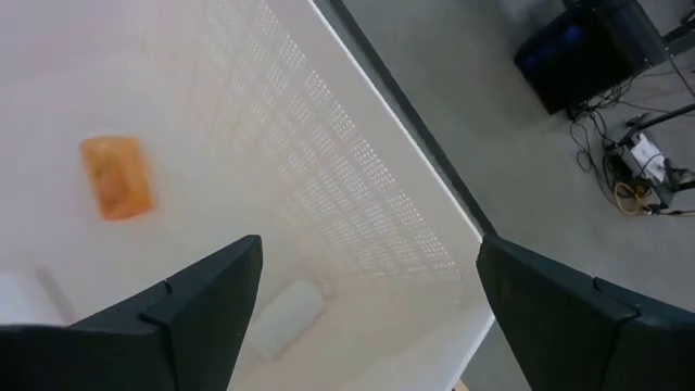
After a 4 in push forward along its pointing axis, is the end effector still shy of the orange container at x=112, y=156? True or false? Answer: true
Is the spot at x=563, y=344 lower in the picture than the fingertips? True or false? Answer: true
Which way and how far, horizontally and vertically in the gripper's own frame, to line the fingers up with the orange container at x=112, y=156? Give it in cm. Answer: left 21.1, down 2.0
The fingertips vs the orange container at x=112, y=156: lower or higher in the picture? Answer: lower
